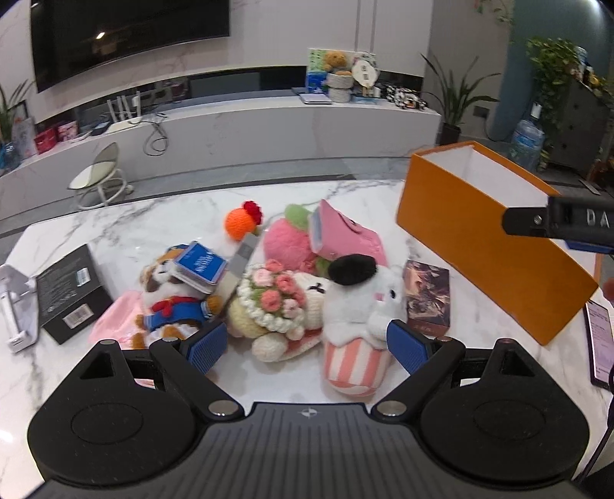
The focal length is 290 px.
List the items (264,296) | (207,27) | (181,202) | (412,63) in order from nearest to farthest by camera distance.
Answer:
(264,296)
(181,202)
(207,27)
(412,63)

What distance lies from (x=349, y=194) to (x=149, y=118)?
1276 millimetres

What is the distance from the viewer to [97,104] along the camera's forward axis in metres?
1.144

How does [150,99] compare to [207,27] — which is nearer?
[207,27]

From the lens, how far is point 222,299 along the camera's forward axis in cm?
22.6

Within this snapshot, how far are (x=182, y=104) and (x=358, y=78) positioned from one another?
973 mm

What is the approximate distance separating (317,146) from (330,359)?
1383mm

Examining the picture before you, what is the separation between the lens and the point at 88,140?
3.533 ft

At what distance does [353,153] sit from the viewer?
4.925 feet

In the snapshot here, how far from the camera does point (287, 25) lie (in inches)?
44.87

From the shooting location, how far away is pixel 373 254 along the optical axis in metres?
0.322

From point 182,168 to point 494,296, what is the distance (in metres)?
1.451

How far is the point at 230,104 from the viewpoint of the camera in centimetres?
131.0

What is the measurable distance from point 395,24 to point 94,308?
184.2 cm

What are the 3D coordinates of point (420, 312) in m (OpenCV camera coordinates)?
(0.114, 0.057, 0.274)

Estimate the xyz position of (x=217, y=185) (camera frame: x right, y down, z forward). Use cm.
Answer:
(-42.1, -32.5, 125.5)

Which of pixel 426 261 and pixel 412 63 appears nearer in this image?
pixel 426 261

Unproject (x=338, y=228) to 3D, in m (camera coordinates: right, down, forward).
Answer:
(0.032, -0.030, 0.309)

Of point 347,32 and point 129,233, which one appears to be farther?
point 347,32

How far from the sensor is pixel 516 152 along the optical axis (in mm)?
1675

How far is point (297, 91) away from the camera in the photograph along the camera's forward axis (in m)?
1.433

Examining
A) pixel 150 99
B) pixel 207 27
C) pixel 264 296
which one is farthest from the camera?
pixel 150 99

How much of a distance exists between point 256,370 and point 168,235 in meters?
0.249
